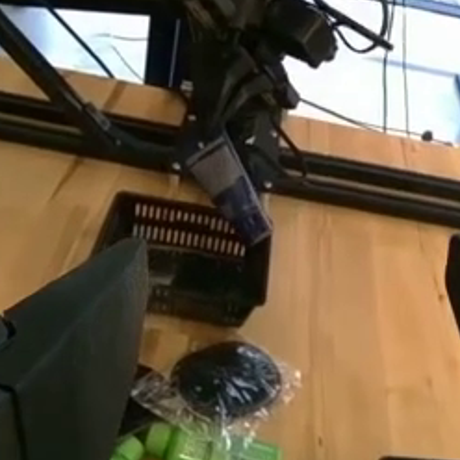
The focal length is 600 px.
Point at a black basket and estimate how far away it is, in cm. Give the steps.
Location: (208, 273)
Edge pixels: (172, 314), (194, 204)
Apparent size = sqrt((194 - 172)^2 + (314 - 204)^2) = 112 px
Real size ≈ 11.0 cm
Depth = focal length * real size / apparent size = 600 * 11.0 / 112 = 58.9 cm
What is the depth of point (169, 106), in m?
0.81
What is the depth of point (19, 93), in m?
0.76
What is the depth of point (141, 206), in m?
0.59
